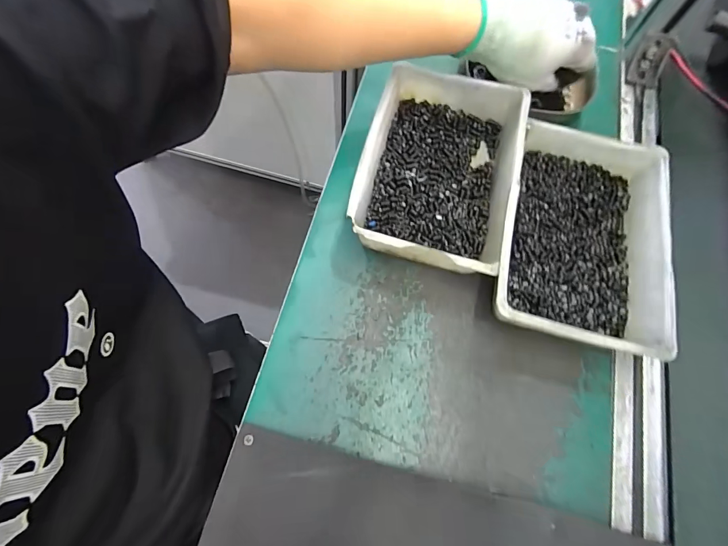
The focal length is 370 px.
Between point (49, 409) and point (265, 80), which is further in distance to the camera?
point (265, 80)

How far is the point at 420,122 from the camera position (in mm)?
389

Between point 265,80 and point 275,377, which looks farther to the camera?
point 265,80

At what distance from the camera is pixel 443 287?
349 millimetres

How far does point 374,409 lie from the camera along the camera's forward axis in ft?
1.027

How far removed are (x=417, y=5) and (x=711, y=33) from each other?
15.67 inches

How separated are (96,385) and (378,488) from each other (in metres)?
0.236

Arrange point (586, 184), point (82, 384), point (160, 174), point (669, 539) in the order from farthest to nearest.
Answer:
point (160, 174) > point (586, 184) > point (669, 539) > point (82, 384)

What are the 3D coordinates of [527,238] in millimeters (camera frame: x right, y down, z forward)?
(150, -32, 343)

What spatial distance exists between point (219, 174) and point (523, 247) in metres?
1.020

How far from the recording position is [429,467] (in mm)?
297

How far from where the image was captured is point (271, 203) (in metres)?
1.137

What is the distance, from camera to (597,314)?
0.327 metres

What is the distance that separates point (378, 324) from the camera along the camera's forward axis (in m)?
0.338

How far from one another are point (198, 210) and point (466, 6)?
101.5cm

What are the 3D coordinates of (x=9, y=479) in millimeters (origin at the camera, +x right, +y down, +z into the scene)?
(-195, 113, 206)

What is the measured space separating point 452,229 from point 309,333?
6.45 inches

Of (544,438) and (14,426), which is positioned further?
(544,438)

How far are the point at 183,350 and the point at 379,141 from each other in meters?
0.270

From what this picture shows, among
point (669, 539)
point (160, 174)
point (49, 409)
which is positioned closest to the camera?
point (49, 409)

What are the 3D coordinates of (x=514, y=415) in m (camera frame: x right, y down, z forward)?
(0.126, 0.120, 0.314)

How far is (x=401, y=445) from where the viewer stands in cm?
30.4

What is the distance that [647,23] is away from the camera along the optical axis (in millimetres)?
420
